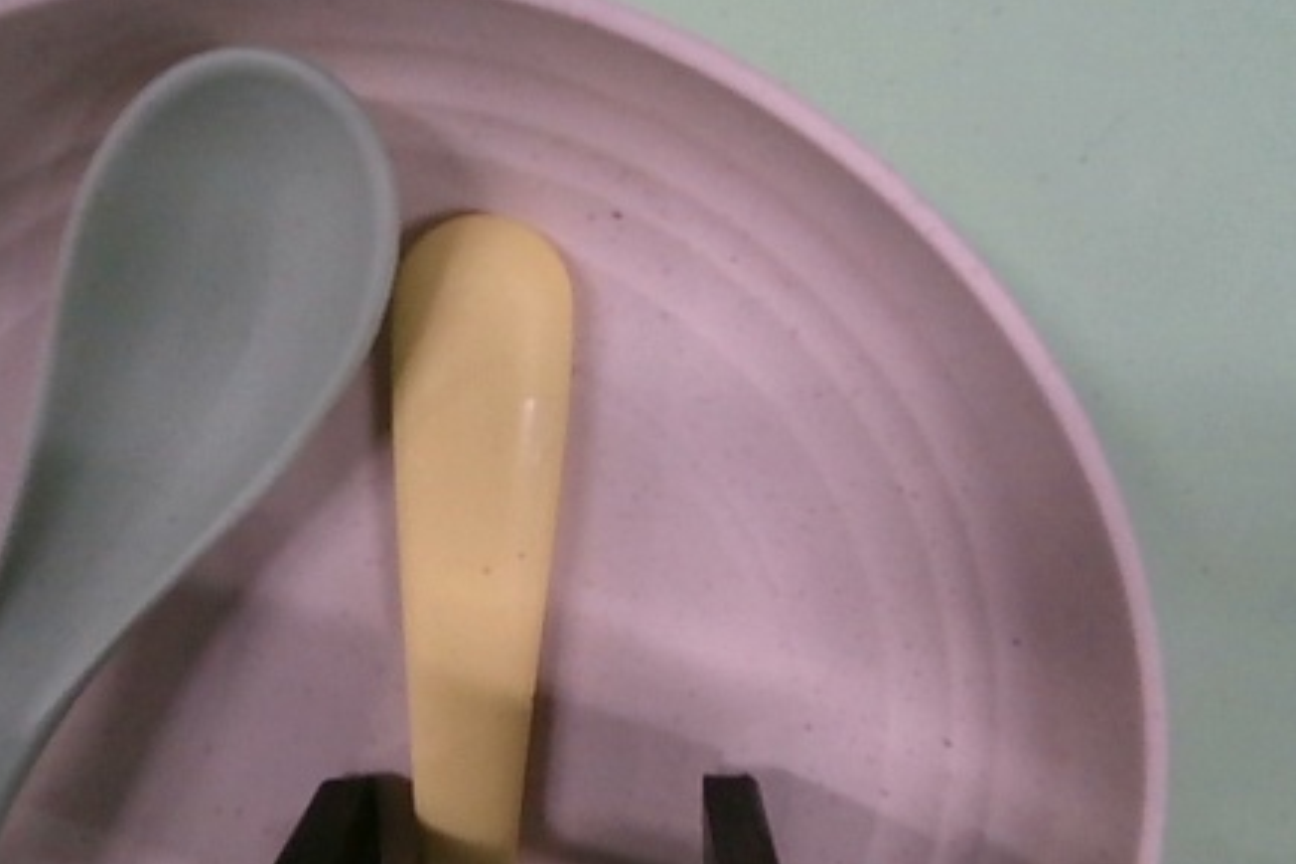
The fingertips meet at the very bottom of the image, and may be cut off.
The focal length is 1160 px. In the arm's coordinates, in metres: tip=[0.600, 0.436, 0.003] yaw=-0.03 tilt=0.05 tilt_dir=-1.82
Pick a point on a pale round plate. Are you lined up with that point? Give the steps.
Pale round plate: at (850, 582)
Where the gripper would land: (539, 835)
Gap right in the picture ~ 0.043 m
Gap up in the picture ~ 0.037 m
Picture right, in the arm's axes = (cos(yaw), sin(yaw)) = (cos(-0.03), sin(-0.03)) = (1.000, -0.030)
Picture up, in the arm's axes = (-sin(yaw), cos(yaw)) = (0.030, 1.000)
Move = gap right * picture right + gap up * picture up = 0.043 * (1.000, -0.030) + 0.037 * (0.030, 1.000) = (0.044, 0.036) m
New position = tip + move = (0.600, 0.436) + (0.044, 0.036) = (0.644, 0.472) m
Distance to move = sqrt(0.044**2 + 0.036**2) = 0.057 m
Lined up (within 0.02 m)? 0.057 >= 0.02, so no
